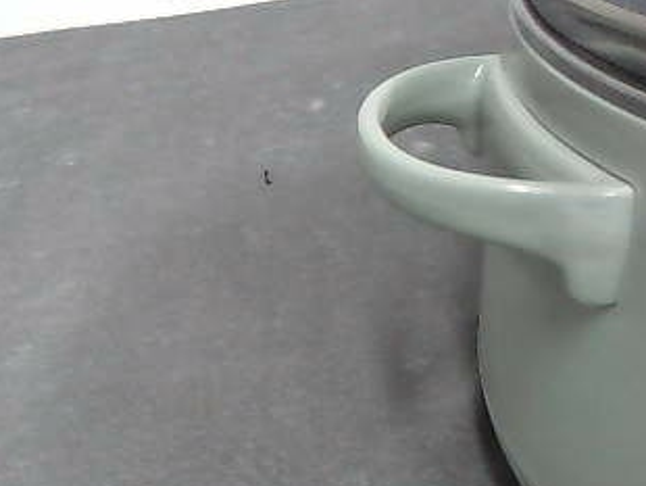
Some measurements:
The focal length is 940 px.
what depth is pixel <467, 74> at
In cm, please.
I'd say 23.7 centimeters.
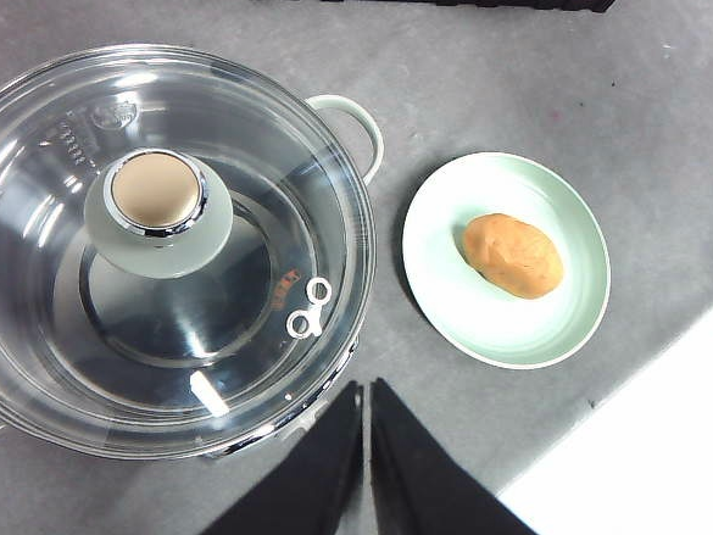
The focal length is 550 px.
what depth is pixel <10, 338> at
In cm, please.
I'd say 31.6 centimeters.
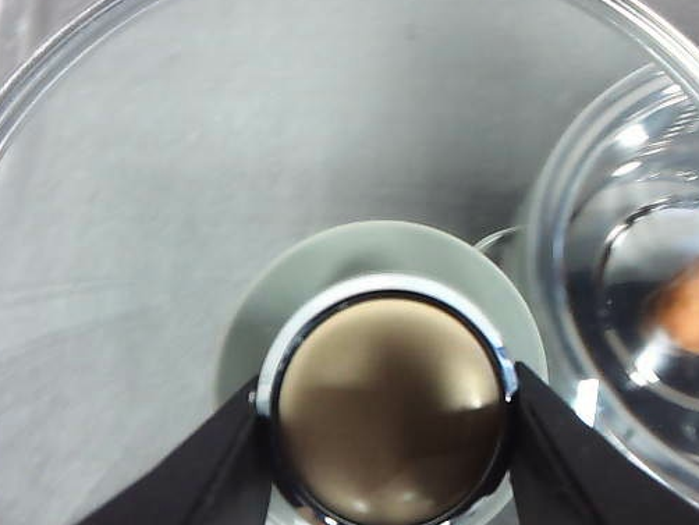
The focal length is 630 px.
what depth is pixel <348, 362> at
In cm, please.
I'd say 10.5 centimeters.
